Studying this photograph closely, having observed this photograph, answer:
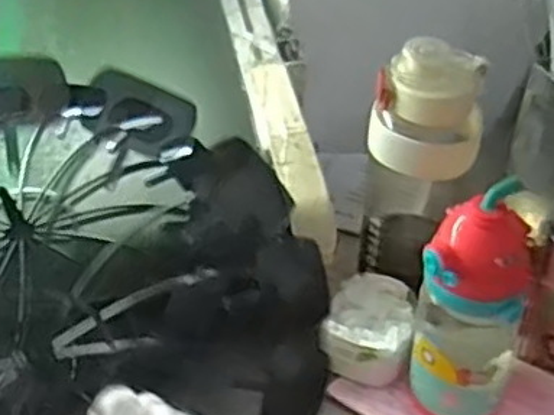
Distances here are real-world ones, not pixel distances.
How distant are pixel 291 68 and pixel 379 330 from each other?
0.861 ft

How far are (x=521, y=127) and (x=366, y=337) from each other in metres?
0.238

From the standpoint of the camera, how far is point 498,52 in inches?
36.47

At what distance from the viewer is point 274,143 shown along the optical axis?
73.2 cm

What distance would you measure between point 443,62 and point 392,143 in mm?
73

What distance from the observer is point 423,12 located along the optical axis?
910 mm

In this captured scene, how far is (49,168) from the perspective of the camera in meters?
0.721

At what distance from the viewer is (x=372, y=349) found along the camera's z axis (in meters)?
0.688

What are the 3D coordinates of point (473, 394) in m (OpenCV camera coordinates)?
(0.151, 0.144, 0.649)

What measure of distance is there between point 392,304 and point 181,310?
0.188 meters

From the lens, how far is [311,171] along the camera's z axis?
71.6 cm

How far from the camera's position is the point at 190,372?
24.63 inches

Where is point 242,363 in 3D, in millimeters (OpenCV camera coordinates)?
(-26, 116, 620)

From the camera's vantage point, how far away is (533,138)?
743mm

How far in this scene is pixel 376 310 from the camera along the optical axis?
2.359ft

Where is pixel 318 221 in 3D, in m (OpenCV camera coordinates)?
(0.034, 0.012, 0.697)

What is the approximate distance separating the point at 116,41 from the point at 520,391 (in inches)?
19.41
